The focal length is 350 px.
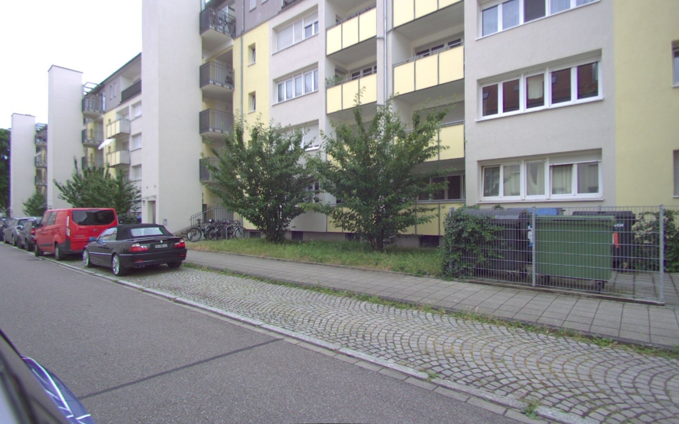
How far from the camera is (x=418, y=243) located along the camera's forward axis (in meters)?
13.8

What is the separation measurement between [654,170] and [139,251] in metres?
13.7

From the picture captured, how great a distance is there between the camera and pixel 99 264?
34.5 ft

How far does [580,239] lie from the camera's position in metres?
6.17

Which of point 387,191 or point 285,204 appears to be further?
point 285,204

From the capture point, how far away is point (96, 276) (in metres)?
9.62

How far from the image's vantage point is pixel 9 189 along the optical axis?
194 feet

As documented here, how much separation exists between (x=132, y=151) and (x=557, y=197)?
1318 inches

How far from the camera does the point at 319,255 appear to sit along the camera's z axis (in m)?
10.6

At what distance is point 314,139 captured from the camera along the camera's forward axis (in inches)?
634

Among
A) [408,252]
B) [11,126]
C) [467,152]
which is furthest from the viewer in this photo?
[11,126]

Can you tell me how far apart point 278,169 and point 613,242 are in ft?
33.5

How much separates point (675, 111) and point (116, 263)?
1512 cm

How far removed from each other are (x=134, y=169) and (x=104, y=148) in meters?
7.46

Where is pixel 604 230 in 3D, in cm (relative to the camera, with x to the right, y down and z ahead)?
(453, 33, 591)

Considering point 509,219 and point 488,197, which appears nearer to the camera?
point 509,219

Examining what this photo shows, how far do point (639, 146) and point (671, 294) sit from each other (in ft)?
17.6

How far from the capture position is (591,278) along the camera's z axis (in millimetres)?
6064

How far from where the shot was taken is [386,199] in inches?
387

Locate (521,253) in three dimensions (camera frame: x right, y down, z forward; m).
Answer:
(3.62, 0.81, 6.83)

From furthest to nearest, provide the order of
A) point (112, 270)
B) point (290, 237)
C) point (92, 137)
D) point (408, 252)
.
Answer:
point (92, 137)
point (290, 237)
point (408, 252)
point (112, 270)

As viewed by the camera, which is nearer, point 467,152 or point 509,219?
point 509,219

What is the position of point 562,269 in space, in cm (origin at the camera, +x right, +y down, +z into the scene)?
(412, 104, 637)
